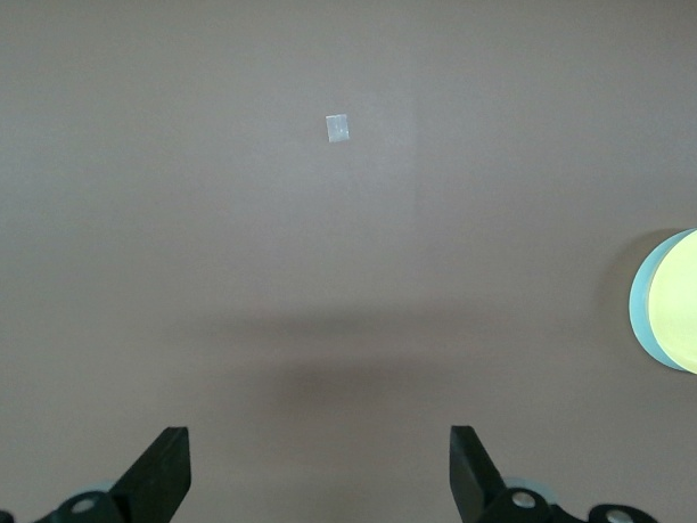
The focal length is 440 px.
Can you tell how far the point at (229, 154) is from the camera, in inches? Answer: Close to 20.4in.
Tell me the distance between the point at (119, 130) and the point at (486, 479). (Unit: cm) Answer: Straight line: 54.4cm.
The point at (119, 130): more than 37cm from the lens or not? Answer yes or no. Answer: Yes.
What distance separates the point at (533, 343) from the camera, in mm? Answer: Roughly 544mm from the viewpoint.
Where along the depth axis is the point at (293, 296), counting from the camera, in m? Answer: Around 0.537m.
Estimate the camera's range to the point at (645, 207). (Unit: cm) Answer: Its depth is about 52.4cm.
